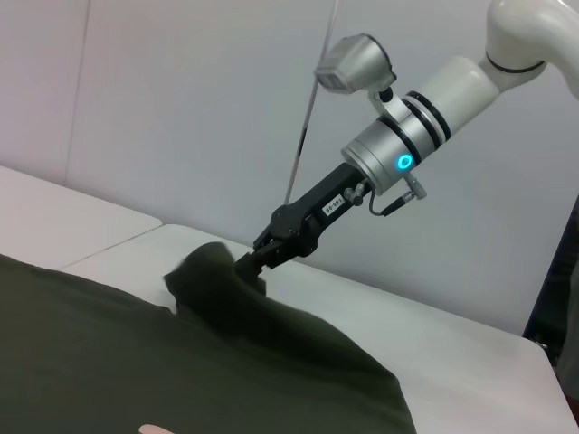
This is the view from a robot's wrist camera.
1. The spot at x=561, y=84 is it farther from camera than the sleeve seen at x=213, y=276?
yes
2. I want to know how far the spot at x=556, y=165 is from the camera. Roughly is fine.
~0.75 m
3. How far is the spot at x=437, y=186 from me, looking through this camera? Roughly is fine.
~0.79 m
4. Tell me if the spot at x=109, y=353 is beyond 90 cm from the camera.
no
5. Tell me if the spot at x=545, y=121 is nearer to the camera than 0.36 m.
no
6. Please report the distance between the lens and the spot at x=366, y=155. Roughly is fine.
~0.50 m
